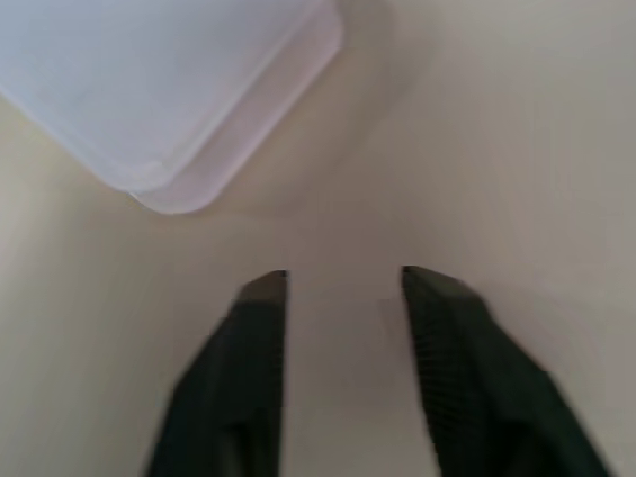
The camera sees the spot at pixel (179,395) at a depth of 6.4 centimetres.
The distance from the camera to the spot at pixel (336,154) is 12.6 centimetres.
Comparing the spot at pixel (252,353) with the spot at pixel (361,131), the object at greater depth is the spot at pixel (361,131).
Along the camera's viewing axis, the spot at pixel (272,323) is 7.3 centimetres out.
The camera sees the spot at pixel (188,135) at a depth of 11.1 centimetres.
